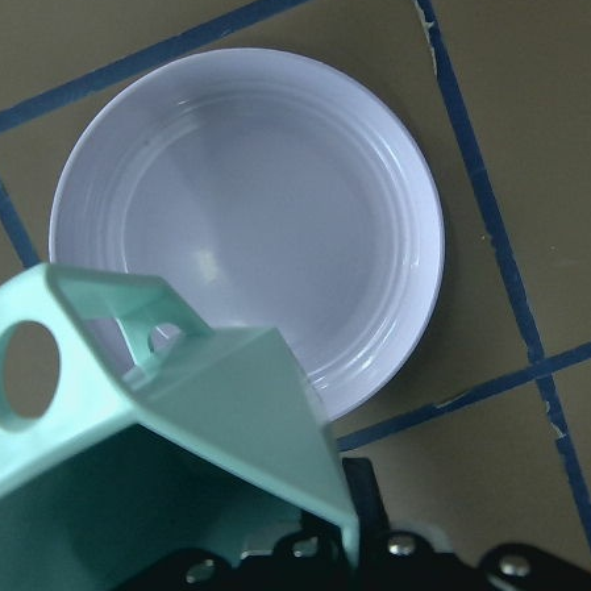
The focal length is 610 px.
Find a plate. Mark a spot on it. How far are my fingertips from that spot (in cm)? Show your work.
Where the fingertips would meet: at (335, 496), depth: about 16.0 cm
Plate: at (248, 177), depth: about 32.4 cm
Ahead = object depth - fingertip depth = 32.4 - 16.0 = 16.4 cm
Right of the fingertips: about -3.4 cm
Down from the fingertips: about -11.1 cm
Total distance = sqrt(ahead^2 + right^2 + down^2) = sqrt(16.4^2 + (-3.4)^2 + (-11.1)^2) = 20.1 cm
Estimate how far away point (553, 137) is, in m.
0.326
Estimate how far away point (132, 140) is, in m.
0.308
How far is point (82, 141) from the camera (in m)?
0.296
